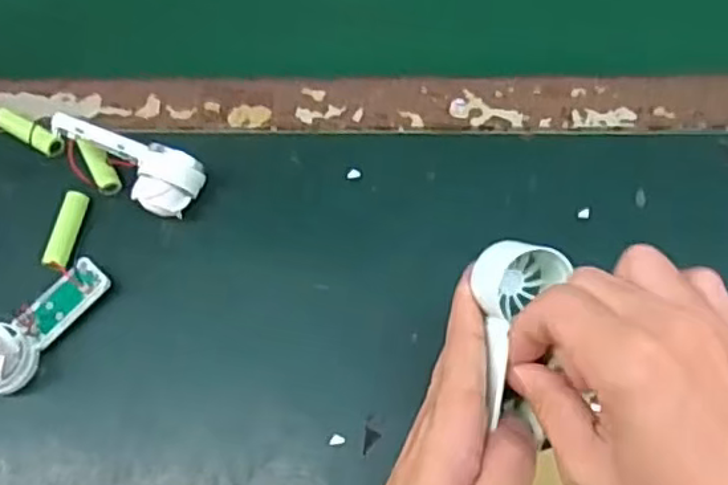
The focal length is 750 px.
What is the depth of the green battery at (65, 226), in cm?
46.8
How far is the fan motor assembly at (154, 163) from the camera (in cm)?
46.7
